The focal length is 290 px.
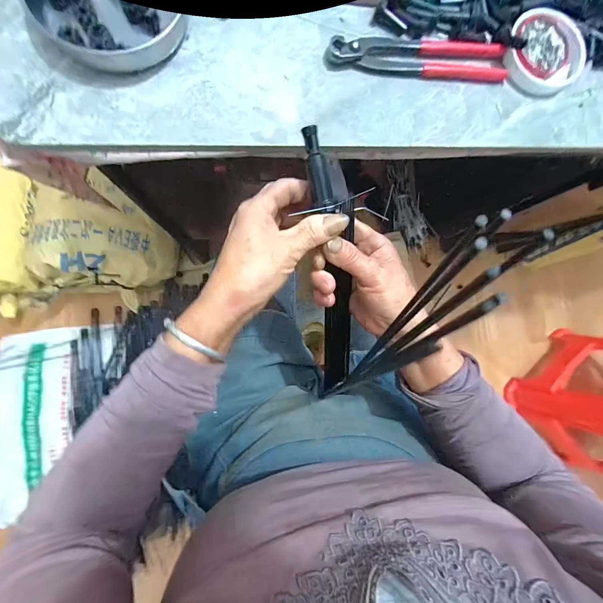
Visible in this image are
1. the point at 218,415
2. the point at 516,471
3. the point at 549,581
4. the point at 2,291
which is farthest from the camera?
the point at 2,291

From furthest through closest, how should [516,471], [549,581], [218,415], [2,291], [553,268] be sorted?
[553,268] → [2,291] → [218,415] → [516,471] → [549,581]

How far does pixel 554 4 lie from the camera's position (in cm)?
32.3

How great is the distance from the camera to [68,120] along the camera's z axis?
0.273 m

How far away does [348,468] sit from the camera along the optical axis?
0.801 ft

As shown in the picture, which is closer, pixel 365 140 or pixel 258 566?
pixel 258 566

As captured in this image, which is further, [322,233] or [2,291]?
[2,291]

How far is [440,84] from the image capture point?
31.6 centimetres

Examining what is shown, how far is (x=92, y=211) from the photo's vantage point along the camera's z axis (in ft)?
2.489

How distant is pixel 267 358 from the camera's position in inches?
16.72

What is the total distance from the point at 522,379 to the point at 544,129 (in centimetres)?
109.2

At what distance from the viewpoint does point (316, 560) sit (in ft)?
0.570

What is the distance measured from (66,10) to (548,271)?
4.972ft

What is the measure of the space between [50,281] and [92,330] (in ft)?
0.727

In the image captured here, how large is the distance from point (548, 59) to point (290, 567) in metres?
0.542

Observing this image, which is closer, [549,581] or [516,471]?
[549,581]

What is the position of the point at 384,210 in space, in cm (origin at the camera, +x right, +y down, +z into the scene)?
(32.6, -35.7, 113.0)

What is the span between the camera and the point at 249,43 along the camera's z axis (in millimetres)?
299

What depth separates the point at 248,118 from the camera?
0.291m

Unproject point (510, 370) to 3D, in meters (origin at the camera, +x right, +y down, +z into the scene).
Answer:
(0.888, 0.293, 1.216)

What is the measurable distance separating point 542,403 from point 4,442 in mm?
1939

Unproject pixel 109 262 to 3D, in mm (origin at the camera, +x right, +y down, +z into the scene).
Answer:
(-534, -110, 798)

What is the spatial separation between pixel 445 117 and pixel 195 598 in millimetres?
453
